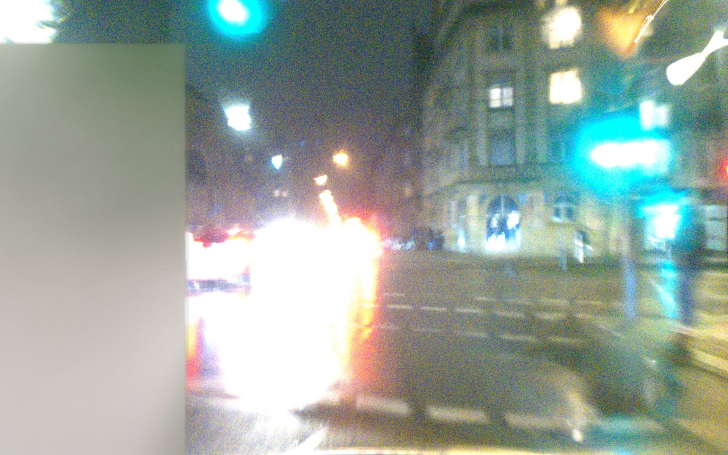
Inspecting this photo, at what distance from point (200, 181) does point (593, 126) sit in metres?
44.9

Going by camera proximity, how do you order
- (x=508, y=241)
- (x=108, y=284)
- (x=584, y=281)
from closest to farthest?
(x=108, y=284) → (x=584, y=281) → (x=508, y=241)

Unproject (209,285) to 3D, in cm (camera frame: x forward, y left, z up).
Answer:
(1614, 424, -155)

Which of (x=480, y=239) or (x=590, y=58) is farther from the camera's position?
(x=480, y=239)

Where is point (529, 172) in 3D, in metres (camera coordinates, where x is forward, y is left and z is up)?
(39.27, -10.24, 3.11)

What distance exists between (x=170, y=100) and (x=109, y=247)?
6842 cm

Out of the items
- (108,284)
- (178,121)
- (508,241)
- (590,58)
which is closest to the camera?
(108,284)

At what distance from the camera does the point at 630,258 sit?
29.3 feet

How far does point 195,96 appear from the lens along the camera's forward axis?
7938 cm

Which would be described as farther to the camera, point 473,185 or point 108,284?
point 473,185

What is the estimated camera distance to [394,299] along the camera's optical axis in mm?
11794

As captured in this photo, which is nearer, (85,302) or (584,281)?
(85,302)

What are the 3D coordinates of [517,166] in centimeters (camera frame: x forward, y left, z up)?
(3967, -957, 353)

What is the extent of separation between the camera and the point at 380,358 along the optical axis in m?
6.92

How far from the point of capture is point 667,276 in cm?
859

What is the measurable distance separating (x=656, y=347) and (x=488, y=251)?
31611mm

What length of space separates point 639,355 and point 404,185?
221ft

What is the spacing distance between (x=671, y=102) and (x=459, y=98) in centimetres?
1442

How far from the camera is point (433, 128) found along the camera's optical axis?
59.0 m

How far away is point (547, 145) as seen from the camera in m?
39.3

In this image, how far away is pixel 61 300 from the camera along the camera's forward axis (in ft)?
22.3

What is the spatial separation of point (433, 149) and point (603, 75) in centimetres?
4335

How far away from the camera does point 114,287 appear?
8.09 m
